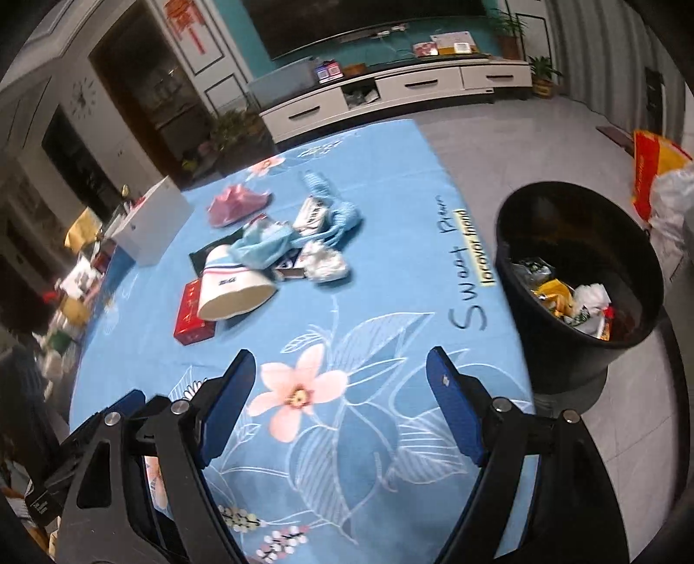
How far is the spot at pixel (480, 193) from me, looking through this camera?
I'd estimate 88.9 centimetres.
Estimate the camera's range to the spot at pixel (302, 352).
The camera is 23.7 centimetres from the spot at pixel (302, 352).
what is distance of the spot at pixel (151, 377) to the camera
Around 28.4 centimetres.
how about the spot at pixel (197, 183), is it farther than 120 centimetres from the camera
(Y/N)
Y
